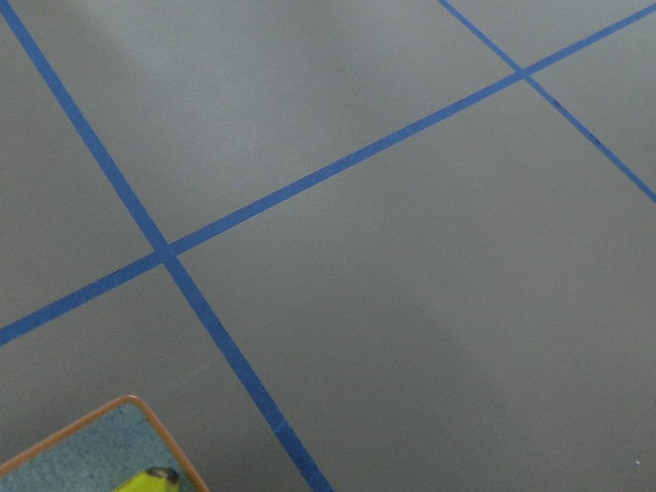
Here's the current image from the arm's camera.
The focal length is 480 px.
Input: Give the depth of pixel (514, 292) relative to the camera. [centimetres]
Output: 36.2 centimetres
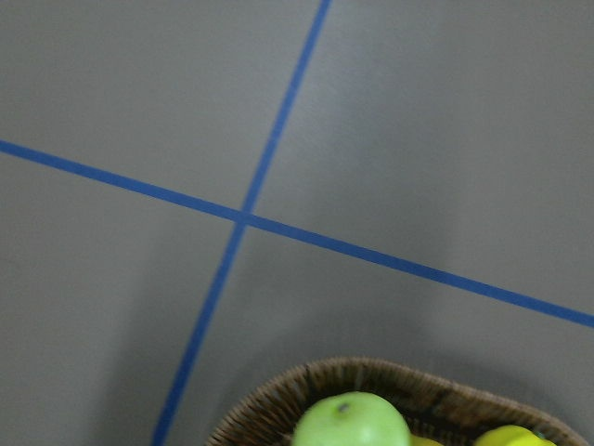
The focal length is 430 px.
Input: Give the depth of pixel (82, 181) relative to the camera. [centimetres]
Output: 36.2 centimetres
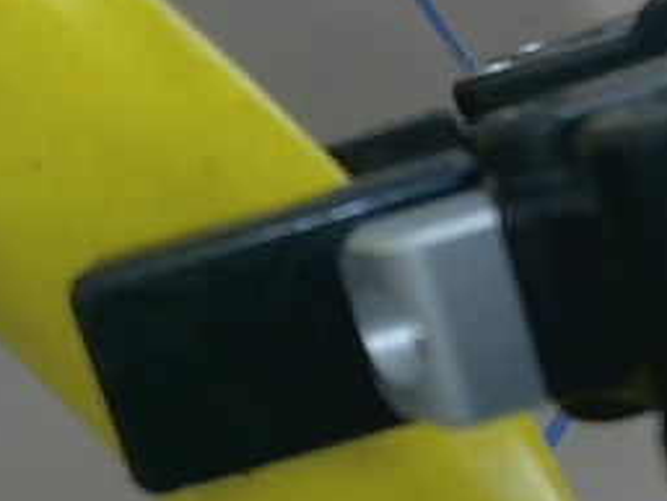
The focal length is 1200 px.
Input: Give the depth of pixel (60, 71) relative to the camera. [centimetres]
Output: 11.5 centimetres
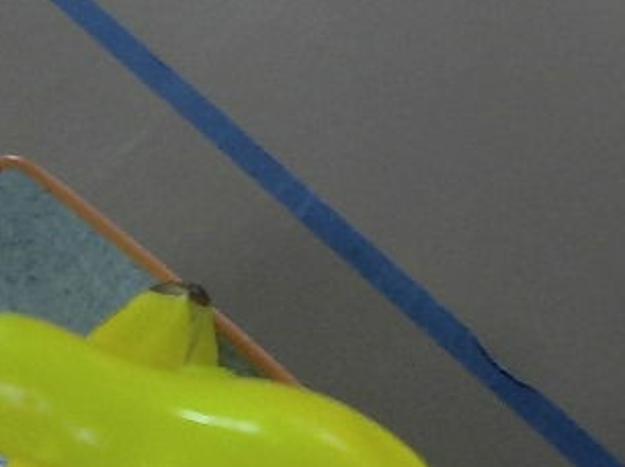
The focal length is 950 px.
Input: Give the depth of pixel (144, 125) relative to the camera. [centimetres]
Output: 30.6 centimetres
